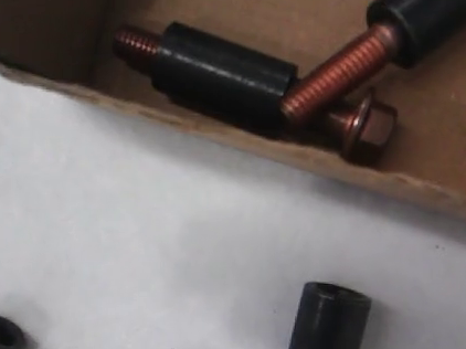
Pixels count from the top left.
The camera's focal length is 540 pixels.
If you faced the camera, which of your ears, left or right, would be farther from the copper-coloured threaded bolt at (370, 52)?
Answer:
right
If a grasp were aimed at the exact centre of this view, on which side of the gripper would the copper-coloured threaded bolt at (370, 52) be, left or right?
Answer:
right
